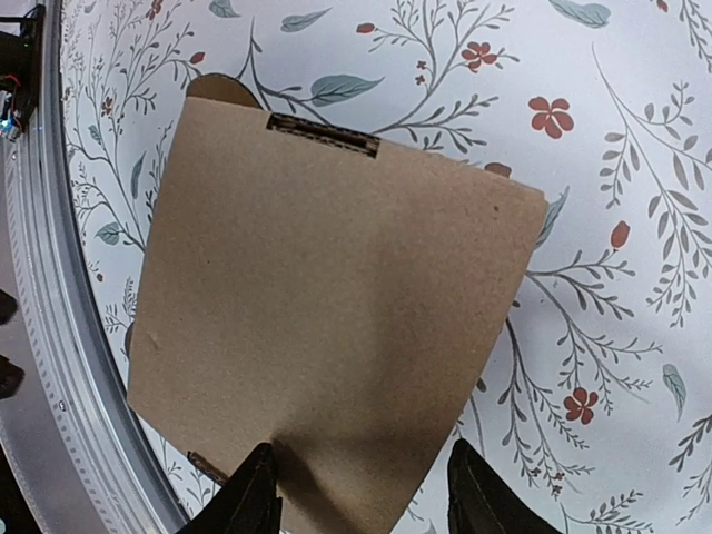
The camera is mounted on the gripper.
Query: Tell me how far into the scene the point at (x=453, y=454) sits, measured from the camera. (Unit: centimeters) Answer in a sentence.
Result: In this image, the depth of the point at (x=453, y=454) is roughly 8.8 centimeters.
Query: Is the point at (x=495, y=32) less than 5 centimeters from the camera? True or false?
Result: false
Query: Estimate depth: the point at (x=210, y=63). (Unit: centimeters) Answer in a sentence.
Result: The distance between the lens and the point at (x=210, y=63) is 17.4 centimeters.
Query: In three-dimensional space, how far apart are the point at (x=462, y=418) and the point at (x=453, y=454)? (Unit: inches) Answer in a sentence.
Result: The distance from the point at (x=462, y=418) to the point at (x=453, y=454) is 1.9 inches.
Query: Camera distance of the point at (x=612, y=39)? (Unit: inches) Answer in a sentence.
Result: The point at (x=612, y=39) is at a depth of 4.1 inches.
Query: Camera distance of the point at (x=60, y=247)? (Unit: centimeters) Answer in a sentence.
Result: The distance between the lens and the point at (x=60, y=247) is 24.7 centimeters.
